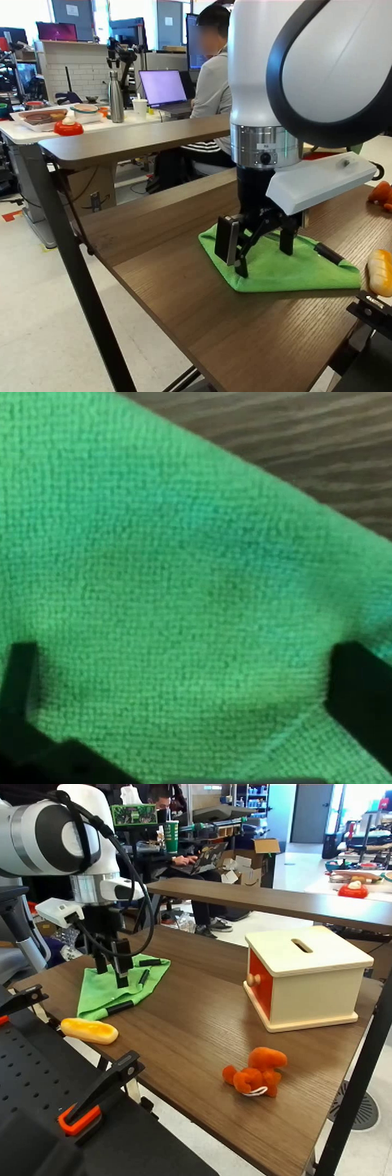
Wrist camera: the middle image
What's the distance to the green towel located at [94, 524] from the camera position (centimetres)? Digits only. 14.7
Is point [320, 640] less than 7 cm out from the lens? No.
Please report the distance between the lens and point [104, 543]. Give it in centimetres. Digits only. 14.9
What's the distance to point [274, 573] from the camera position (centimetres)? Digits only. 15.3
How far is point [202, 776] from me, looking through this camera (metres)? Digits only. 0.162
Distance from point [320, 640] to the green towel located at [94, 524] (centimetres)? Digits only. 7.1
